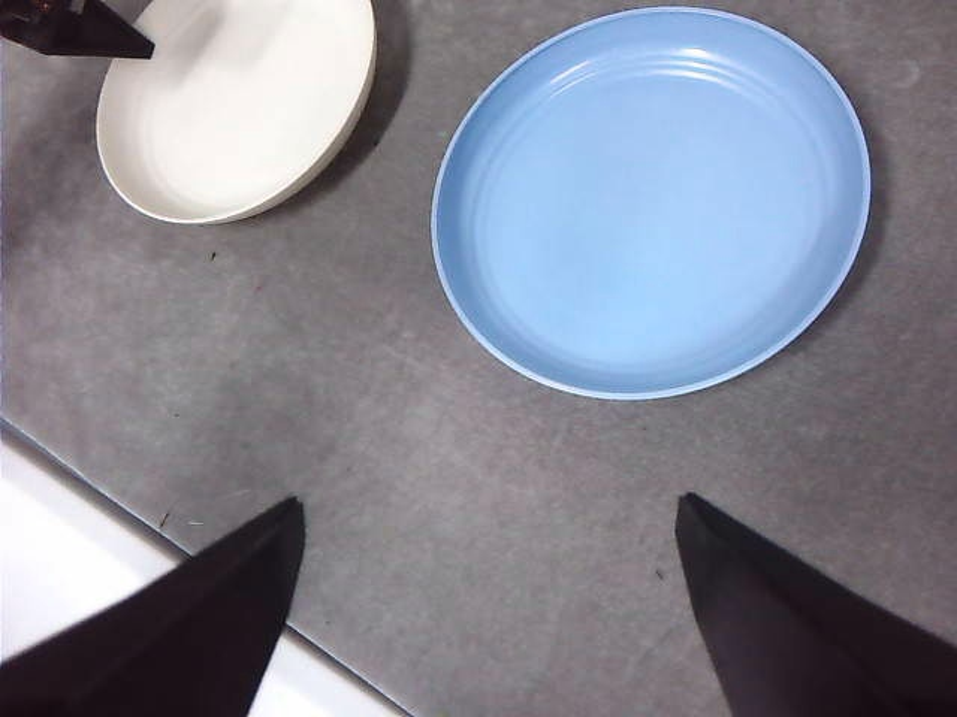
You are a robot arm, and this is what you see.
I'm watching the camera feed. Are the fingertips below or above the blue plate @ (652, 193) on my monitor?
below
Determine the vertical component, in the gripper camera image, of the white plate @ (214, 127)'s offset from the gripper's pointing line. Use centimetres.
up: 5.2
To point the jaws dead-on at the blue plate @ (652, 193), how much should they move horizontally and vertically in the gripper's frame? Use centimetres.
right: 8.0, up: 2.6
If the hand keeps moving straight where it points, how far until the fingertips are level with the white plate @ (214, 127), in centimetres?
35.2
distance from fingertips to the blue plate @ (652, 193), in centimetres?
25.3
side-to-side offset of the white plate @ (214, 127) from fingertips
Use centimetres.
left: 17.6
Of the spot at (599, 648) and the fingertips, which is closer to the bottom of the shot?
the spot at (599, 648)
